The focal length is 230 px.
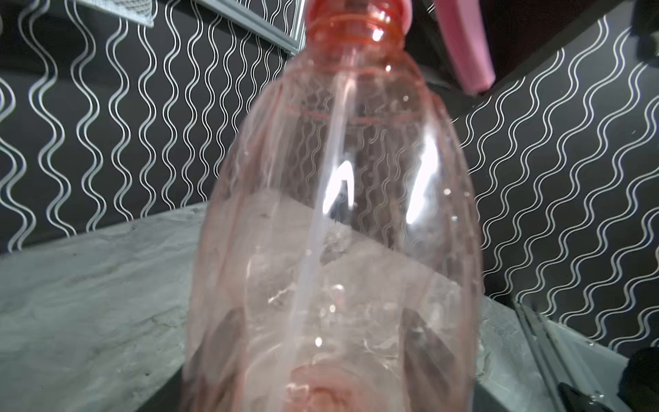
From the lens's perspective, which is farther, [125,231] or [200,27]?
[200,27]

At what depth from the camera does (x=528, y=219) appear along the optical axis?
497 millimetres

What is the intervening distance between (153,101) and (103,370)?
36.3 cm

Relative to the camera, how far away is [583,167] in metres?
0.444

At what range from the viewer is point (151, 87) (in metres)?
0.386

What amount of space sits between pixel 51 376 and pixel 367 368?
0.316 metres

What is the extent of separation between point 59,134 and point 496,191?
775mm

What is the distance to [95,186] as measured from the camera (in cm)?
36.6

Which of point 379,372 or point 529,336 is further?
point 529,336

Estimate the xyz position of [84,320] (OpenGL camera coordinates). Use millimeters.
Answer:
(-263, -130, -253)

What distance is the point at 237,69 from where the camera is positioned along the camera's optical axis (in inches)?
20.14

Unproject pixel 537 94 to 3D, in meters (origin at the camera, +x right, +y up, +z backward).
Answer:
(0.417, 0.183, -0.450)

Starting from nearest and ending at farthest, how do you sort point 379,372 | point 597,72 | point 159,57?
point 379,372 < point 159,57 < point 597,72

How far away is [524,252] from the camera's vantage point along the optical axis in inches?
20.17

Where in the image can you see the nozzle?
[463, 46]

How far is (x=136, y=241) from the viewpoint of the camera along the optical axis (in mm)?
374

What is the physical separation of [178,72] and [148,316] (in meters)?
0.373

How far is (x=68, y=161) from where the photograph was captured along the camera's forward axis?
332 millimetres
